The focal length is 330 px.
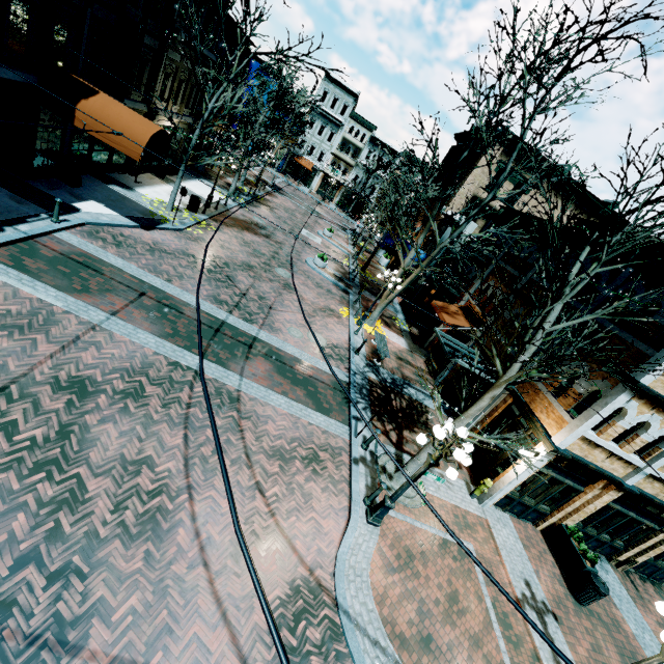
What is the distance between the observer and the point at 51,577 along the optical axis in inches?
197

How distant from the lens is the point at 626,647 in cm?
986

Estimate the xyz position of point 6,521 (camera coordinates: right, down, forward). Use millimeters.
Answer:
(-5124, 2983, 5230)

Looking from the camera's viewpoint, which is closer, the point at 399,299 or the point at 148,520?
the point at 148,520

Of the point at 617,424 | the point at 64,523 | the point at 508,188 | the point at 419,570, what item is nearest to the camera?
the point at 64,523

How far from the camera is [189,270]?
1413 centimetres

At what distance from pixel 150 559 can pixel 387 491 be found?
627 centimetres

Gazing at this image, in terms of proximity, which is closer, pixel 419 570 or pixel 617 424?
pixel 419 570

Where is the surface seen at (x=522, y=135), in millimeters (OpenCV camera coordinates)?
(7889, -8147, 13758)

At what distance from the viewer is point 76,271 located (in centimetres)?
1048

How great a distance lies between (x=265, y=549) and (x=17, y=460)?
16.0 feet

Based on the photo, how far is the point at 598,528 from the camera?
40.8 feet

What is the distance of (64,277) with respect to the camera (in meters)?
10.0

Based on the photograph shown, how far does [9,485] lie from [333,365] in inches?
401

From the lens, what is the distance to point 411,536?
8.95 metres

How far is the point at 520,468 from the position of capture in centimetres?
1078

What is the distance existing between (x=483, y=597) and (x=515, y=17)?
801 inches

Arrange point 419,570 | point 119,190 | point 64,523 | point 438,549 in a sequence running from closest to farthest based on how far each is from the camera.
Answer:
point 64,523 → point 419,570 → point 438,549 → point 119,190

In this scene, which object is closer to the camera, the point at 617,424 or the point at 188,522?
the point at 188,522

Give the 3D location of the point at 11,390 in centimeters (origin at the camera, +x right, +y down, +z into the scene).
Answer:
(-651, 119, 676)

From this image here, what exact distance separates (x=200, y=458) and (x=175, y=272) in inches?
334

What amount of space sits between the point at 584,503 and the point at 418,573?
7.30 meters

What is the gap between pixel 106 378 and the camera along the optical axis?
8.07 m
